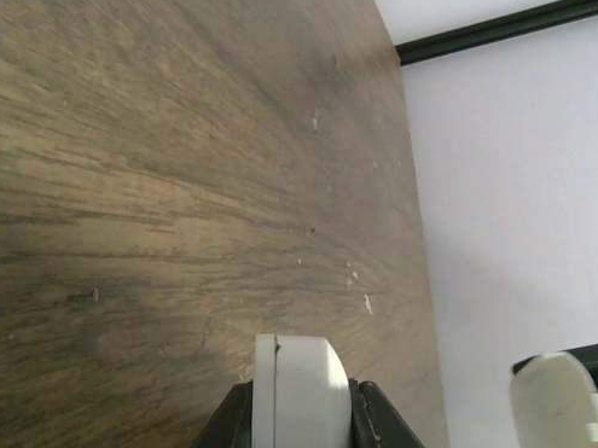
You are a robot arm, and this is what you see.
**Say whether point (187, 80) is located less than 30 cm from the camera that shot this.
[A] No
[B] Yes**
[B] Yes

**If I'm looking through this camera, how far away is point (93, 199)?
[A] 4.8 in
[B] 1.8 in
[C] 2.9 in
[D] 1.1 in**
[A] 4.8 in

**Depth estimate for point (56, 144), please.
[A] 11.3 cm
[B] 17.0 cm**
[A] 11.3 cm

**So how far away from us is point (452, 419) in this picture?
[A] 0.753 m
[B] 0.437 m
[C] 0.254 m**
[A] 0.753 m

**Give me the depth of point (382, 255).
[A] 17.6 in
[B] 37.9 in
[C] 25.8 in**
[A] 17.6 in

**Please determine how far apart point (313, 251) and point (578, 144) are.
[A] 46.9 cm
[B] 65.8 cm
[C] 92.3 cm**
[B] 65.8 cm

